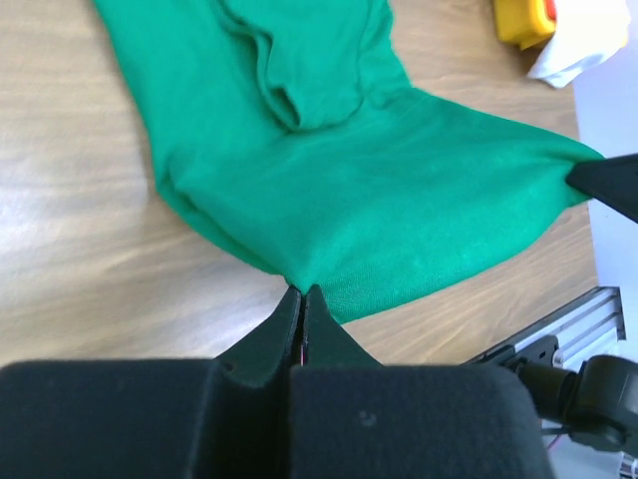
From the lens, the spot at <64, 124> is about 9.2in away.
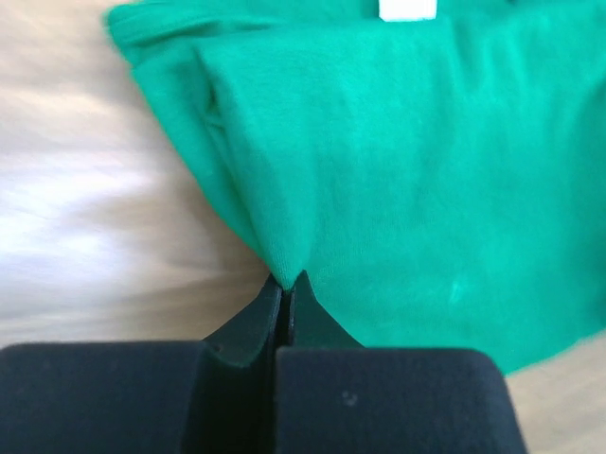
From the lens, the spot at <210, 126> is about 5.8in away.
